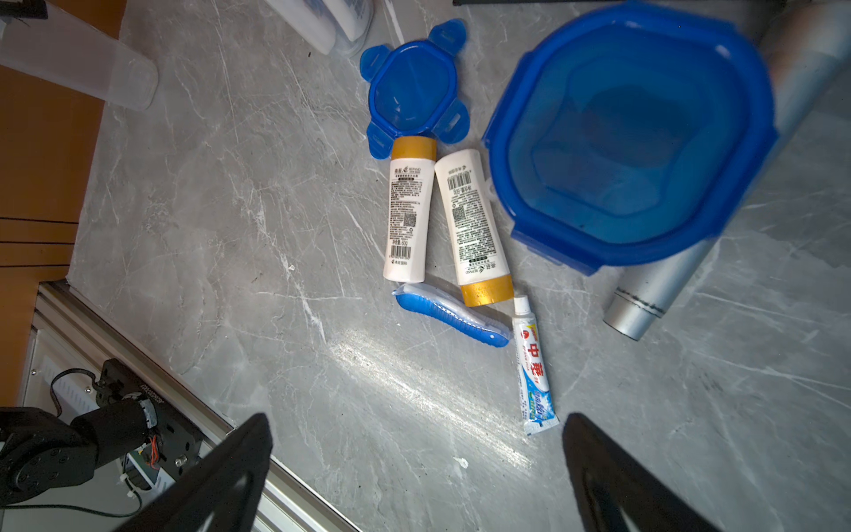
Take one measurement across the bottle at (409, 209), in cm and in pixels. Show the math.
Actual span ≈ 3.5 cm
Opposite edges: (389, 207), (429, 211)
Span in the image = sqrt((429 - 389)^2 + (211 - 207)^2) = 40 px
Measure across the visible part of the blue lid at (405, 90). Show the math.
Actual span ≈ 8.6 cm
Opposite edges: (368, 94), (457, 85)
Span in the image = sqrt((457 - 368)^2 + (94 - 85)^2) = 89 px
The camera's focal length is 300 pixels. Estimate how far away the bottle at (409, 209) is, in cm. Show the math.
Distance = focal length * actual span / span in the image = 300 * 3.5 / 40 = 26.2 cm
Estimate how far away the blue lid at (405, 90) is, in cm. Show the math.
Distance = focal length * actual span / span in the image = 300 * 8.6 / 89 = 29.0 cm
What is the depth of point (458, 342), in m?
0.271
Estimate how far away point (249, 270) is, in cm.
34.9
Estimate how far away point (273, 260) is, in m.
0.338
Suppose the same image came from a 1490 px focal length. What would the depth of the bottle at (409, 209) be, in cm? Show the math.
Distance = focal length * actual span / span in the image = 1490 * 3.5 / 40 = 130.4 cm
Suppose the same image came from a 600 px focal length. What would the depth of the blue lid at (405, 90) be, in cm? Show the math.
Distance = focal length * actual span / span in the image = 600 * 8.6 / 89 = 58.0 cm
